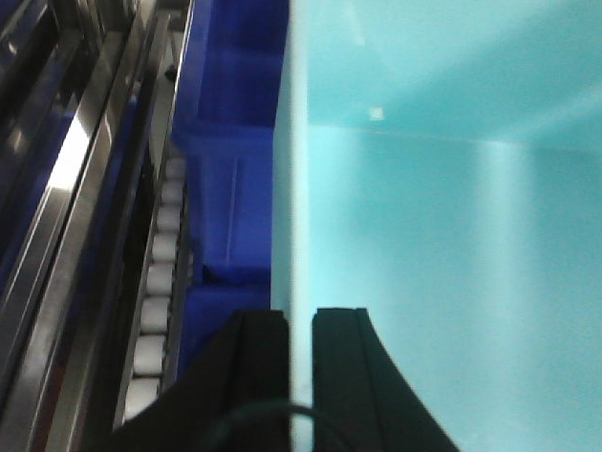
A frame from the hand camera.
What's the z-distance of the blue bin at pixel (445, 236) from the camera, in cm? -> 22.9 cm.
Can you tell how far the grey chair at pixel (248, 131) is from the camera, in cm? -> Not found.
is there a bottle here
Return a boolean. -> False
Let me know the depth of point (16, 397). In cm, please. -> 34.8 cm.
